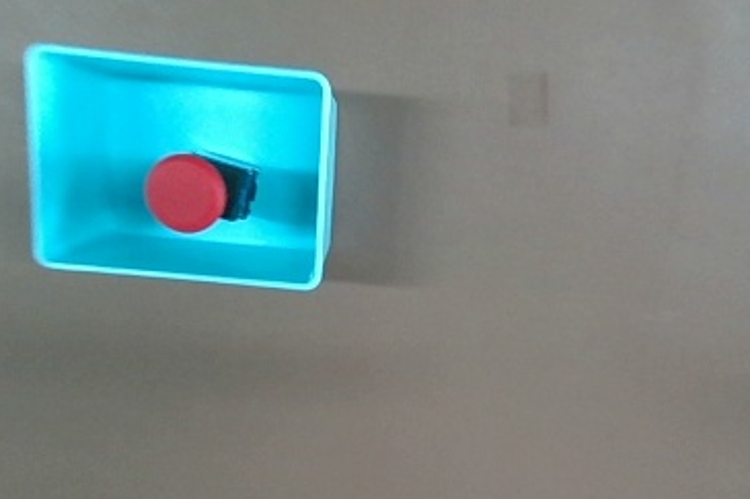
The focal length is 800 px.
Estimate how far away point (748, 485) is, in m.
0.529
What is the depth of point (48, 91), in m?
0.387
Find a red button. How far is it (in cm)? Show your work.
Position in the image: (185, 187)
Edges: (146, 194), (227, 194)
Span in pixels = 227 - 146 = 81 px
True span: about 3.8 cm
Distance from the camera = focal length * true span / span in pixels = 800 * 3.8 / 81 = 37.5 cm
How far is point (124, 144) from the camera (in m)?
0.453
